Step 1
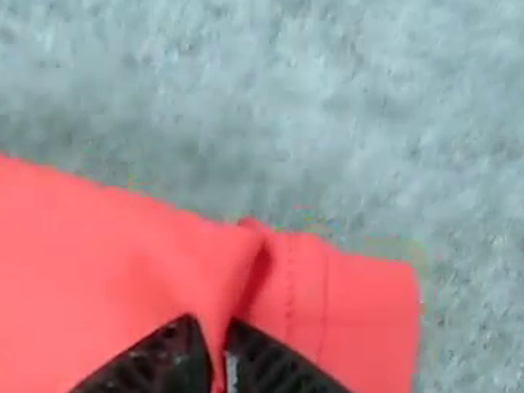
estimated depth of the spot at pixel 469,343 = 17.4 centimetres
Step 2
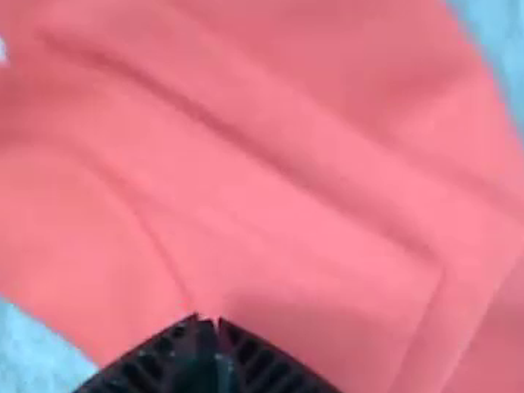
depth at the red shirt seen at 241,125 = 15.8 centimetres
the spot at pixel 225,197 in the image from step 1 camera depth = 16.3 centimetres
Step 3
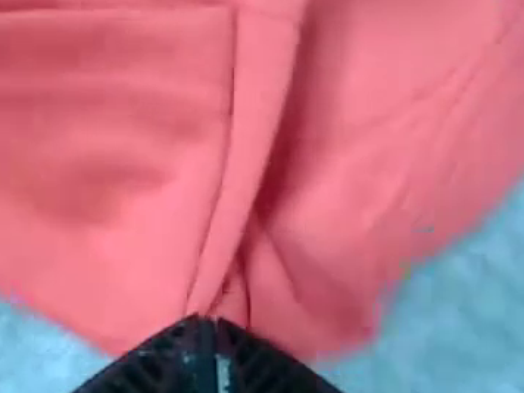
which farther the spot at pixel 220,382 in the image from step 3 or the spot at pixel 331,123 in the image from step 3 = the spot at pixel 331,123 in the image from step 3
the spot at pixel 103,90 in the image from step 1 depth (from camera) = 16.1 centimetres
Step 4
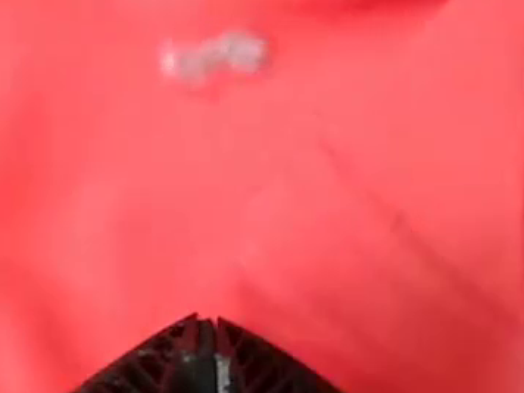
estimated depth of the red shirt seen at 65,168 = 14.3 centimetres
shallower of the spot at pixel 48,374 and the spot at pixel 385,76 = the spot at pixel 385,76
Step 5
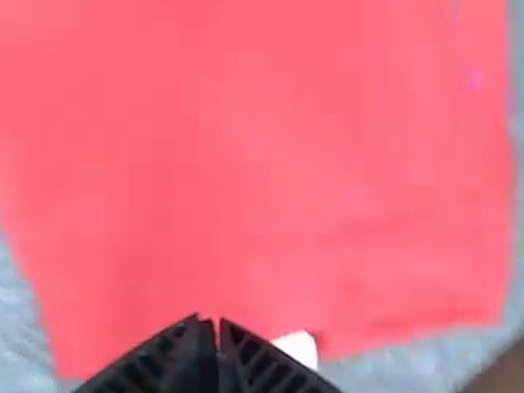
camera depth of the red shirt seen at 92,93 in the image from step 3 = 15.2 centimetres
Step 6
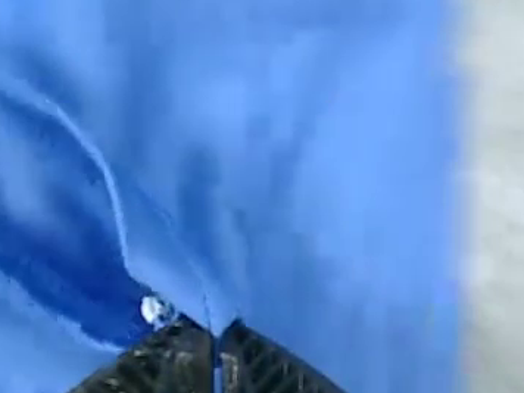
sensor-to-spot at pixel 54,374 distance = 16.0 centimetres
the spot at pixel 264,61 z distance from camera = 17.5 centimetres
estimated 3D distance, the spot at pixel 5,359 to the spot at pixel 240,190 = 7.1 centimetres
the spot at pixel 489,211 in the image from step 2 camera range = 16.5 centimetres
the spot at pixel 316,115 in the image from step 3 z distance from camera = 15.5 centimetres
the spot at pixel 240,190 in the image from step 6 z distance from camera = 17.1 centimetres
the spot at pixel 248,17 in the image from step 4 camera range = 13.1 centimetres
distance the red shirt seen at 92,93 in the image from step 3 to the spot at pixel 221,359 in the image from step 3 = 6.8 centimetres
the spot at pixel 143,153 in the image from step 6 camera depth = 16.8 centimetres
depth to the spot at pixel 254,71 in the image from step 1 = 16.2 centimetres
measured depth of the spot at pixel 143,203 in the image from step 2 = 15.9 centimetres
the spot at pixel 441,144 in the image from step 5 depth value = 23.4 centimetres
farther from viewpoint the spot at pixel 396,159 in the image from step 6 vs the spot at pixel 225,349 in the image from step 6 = the spot at pixel 396,159 in the image from step 6
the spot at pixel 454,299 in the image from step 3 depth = 17.0 centimetres
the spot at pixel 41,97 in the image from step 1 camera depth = 16.0 centimetres
